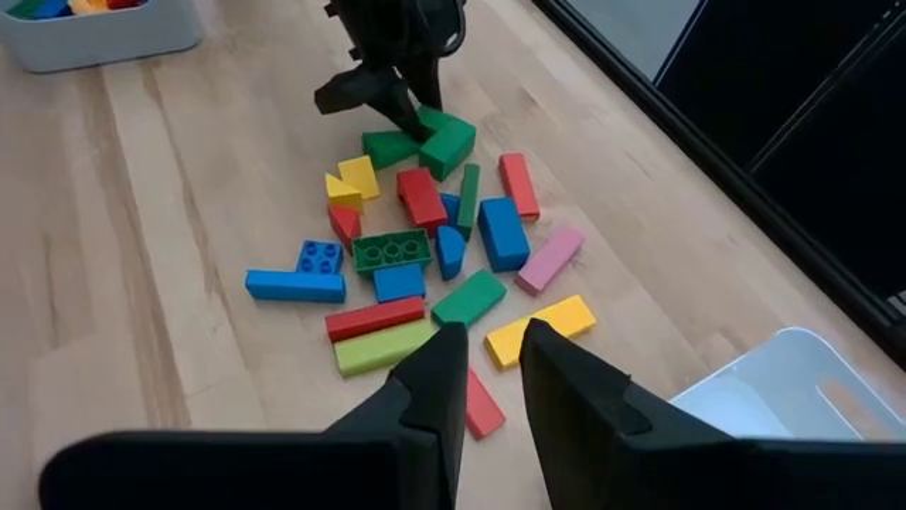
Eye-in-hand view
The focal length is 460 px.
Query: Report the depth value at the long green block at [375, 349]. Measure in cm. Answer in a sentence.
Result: The long green block at [375, 349] sits 34.7 cm from the camera.
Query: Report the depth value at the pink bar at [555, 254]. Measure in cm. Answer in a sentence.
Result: The pink bar at [555, 254] sits 40.9 cm from the camera.
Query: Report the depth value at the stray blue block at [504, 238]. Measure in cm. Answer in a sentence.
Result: The stray blue block at [504, 238] sits 39.4 cm from the camera.
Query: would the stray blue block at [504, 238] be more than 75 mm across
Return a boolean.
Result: false
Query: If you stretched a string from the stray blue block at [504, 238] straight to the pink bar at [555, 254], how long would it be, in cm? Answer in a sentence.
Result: The stray blue block at [504, 238] and the pink bar at [555, 254] sit about 5.1 cm from each other.
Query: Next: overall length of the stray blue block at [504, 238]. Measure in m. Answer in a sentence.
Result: The object referred to as the stray blue block at [504, 238] is roughly 0.068 m long.
